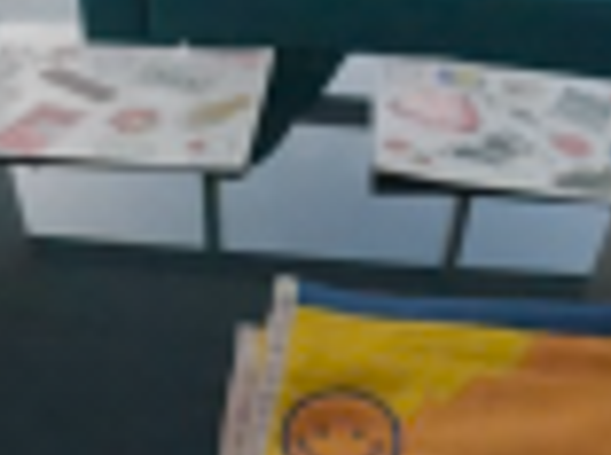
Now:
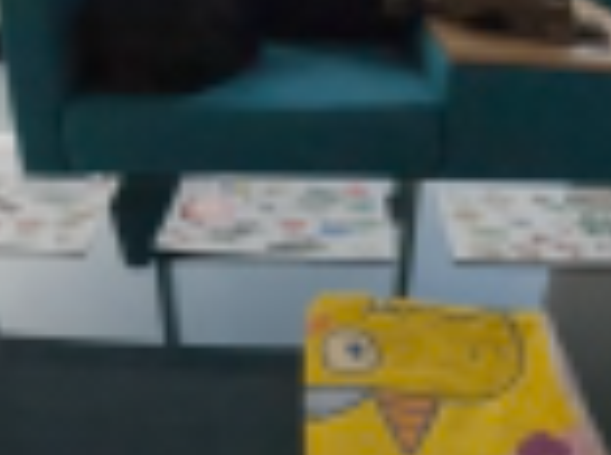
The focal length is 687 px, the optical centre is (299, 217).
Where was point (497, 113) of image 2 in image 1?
out of view
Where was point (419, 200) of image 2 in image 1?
out of view
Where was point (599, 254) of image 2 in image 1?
out of view
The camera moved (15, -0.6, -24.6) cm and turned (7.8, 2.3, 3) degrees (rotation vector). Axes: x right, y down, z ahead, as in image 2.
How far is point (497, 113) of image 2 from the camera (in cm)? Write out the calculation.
In image 1: out of view, so can't triangulate
Depth ≈ 102.1 cm
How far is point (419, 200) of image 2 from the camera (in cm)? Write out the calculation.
In image 1: out of view, so can't triangulate
Depth ≈ 68.9 cm
